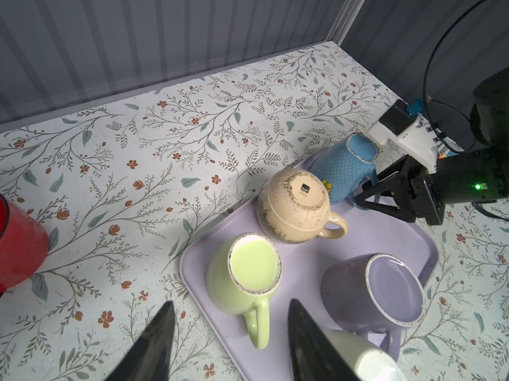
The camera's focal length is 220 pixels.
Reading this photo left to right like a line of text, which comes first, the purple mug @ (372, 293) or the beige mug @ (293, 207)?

the beige mug

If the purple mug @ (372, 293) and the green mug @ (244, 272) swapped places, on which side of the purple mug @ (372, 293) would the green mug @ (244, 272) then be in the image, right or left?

right

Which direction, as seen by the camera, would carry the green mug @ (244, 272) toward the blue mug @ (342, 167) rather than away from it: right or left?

right

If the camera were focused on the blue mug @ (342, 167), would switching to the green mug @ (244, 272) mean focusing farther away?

no

